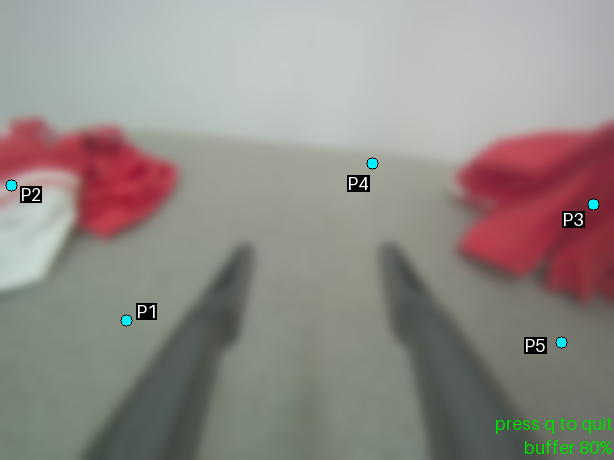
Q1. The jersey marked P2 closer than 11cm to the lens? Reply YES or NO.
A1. NO

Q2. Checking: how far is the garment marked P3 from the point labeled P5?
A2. About 11.8cm, straight-line.

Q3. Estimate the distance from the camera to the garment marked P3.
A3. 24.4cm or so.

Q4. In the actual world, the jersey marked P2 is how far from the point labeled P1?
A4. Around 15.0cm, point to point.

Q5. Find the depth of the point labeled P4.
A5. Approximately 44.7cm.

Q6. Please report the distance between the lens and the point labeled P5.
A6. About 22.0cm from the camera.

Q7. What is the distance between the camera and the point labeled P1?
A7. 20.2cm.

